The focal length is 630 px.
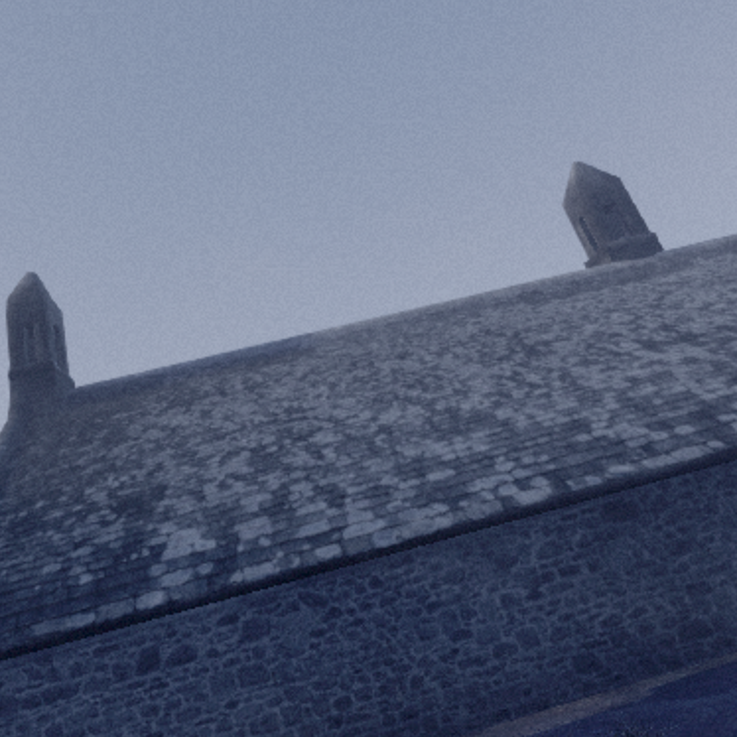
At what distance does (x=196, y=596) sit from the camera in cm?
1063

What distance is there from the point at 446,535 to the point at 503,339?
24.5 feet

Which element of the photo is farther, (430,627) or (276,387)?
(276,387)

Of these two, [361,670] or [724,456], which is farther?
[724,456]

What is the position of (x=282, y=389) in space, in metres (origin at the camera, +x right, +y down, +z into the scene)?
(-2.31, 0.51, 16.37)

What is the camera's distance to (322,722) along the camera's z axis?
10.6 meters

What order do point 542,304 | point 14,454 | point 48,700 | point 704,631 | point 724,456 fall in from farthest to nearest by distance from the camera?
point 542,304 → point 14,454 → point 724,456 → point 704,631 → point 48,700

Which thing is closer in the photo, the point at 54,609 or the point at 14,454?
the point at 54,609

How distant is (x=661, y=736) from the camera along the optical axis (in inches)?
322

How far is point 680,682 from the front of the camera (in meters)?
10.9

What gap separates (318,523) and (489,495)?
10.2ft

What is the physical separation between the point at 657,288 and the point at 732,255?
370 cm

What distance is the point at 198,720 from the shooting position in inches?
407

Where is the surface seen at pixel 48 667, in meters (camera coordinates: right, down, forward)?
(-5.20, 4.77, 10.19)

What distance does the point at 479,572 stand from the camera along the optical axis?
11.6 meters

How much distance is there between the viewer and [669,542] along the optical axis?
12.2m

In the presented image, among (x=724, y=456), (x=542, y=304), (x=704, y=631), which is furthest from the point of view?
(x=542, y=304)

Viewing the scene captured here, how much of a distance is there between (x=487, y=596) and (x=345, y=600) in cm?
236

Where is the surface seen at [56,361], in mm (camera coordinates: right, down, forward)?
(-9215, -159, 17516)

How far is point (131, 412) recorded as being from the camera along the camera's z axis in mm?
16098

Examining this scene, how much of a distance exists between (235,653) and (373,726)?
237 cm

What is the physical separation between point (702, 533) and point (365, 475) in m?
5.84

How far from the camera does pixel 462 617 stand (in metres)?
11.3
